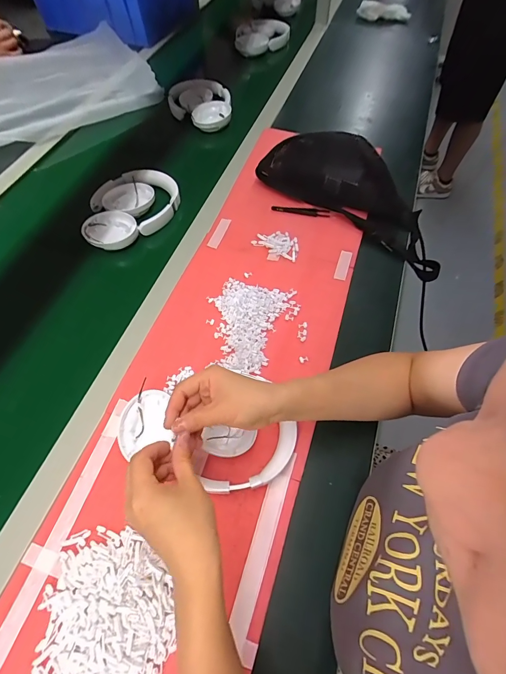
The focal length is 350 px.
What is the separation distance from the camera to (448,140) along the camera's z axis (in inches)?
57.32

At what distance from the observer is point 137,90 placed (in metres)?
0.966

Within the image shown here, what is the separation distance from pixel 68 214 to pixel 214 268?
49.0 centimetres

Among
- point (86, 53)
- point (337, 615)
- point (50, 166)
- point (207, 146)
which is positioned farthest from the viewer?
point (86, 53)

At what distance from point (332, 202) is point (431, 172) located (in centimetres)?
135.0

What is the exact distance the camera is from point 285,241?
24.43 inches

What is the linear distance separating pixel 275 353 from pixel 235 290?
130mm

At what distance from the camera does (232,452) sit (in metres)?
0.421

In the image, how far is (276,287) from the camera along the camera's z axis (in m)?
0.569

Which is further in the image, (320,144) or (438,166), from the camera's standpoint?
(438,166)

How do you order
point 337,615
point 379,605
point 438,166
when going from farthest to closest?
point 438,166
point 337,615
point 379,605

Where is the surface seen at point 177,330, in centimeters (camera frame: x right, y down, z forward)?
(-11.3, -0.9, 52.1)

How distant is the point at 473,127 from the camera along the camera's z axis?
149.8 centimetres

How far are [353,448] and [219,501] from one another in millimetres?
189

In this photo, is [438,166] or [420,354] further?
[438,166]

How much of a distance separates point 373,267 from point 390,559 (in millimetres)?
465

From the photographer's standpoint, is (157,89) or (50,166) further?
(157,89)

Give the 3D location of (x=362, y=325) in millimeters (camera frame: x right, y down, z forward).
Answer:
(204, -22, 648)

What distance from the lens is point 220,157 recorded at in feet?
3.109

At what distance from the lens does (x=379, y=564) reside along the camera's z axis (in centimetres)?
26.5

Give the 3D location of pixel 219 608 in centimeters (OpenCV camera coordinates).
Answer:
(-2.5, 20.7, 26.5)

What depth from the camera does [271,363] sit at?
500 millimetres

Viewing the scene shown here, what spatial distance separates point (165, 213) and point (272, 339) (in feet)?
1.100
